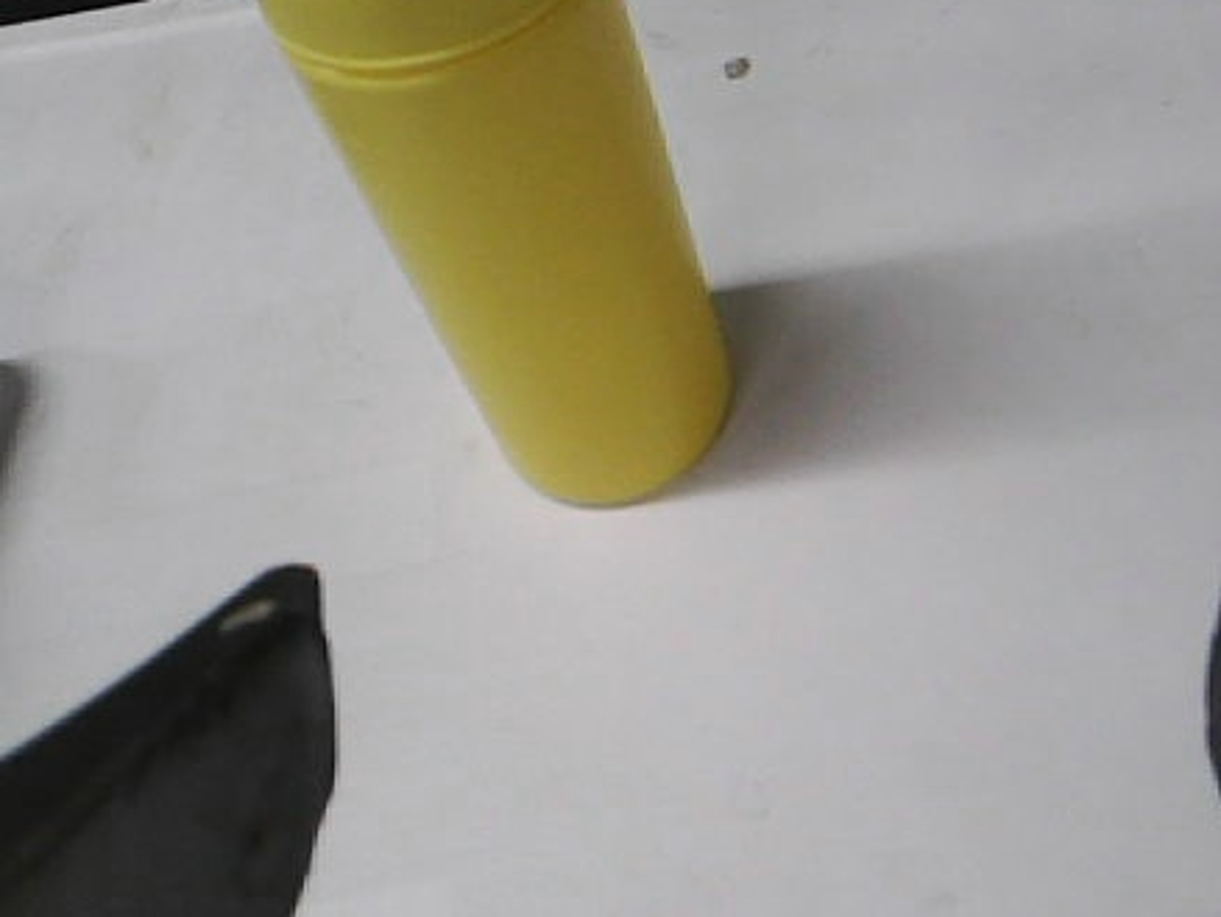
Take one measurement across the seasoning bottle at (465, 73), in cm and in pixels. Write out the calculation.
Real size ≈ 5.7 cm
Edges: (331, 135), (626, 1)
Size in pixels = sqrt((626 - 331)^2 + (135 - 1)^2) = 324 px
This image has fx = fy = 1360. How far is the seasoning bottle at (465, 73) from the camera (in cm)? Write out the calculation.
Distance from the camera = focal length * real size / size in pixels = 1360 * 5.7 / 324 = 23.9 cm
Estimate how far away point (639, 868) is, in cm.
27.8
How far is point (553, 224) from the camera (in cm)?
25.3
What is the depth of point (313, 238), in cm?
41.6
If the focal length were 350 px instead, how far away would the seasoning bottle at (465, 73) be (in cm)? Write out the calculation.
Distance from the camera = focal length * real size / size in pixels = 350 * 5.7 / 324 = 6.2 cm
